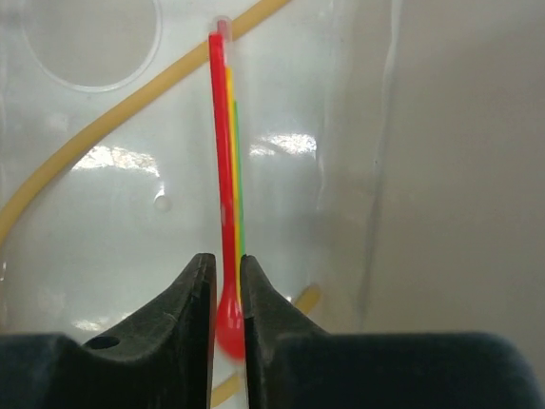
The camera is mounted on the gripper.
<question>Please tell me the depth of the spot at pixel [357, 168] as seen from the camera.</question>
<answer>around 18.5 centimetres</answer>
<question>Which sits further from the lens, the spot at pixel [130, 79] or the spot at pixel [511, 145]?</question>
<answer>the spot at pixel [130, 79]</answer>
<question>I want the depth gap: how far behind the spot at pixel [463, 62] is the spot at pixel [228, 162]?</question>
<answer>around 7.4 centimetres</answer>
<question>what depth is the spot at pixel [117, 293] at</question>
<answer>around 20.2 centimetres</answer>
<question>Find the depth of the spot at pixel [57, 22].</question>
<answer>around 18.1 centimetres</answer>
